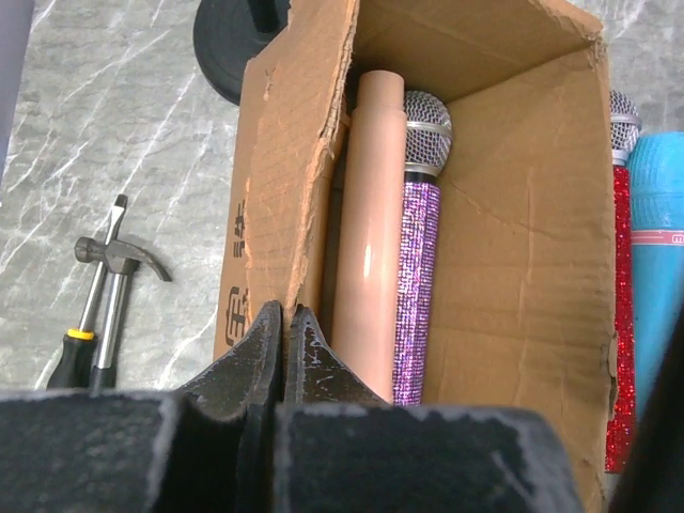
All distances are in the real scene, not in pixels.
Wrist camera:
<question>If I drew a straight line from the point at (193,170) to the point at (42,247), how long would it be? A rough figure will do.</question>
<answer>5 inches.</answer>
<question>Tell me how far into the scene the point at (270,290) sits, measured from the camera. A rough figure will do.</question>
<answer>6 inches.</answer>
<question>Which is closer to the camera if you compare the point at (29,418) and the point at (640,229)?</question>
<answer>The point at (29,418).</answer>
